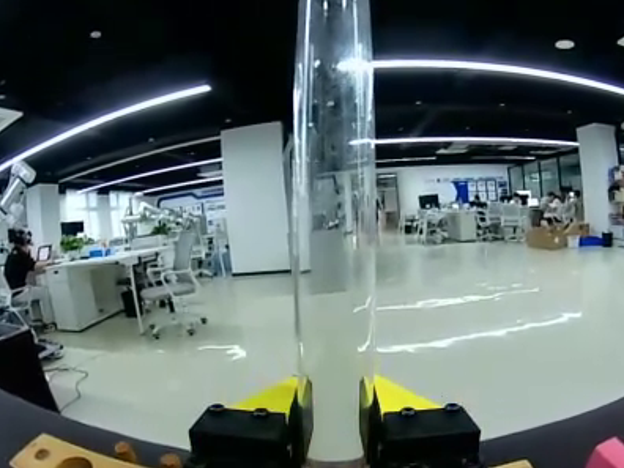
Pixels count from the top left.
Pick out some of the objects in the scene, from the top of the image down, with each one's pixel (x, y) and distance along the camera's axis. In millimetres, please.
white office chair: [495, 208], 5437 mm
white desk: [460, 224], 5475 mm
white office chair: [512, 224], 5477 mm
white office chair: [432, 230], 5497 mm
white office chair: [486, 232], 5554 mm
cardboard box: [549, 238], 5106 mm
green potted plant: [70, 246], 3064 mm
white office chair: [202, 251], 4950 mm
white office chair: [175, 287], 2746 mm
white desk: [84, 293], 2698 mm

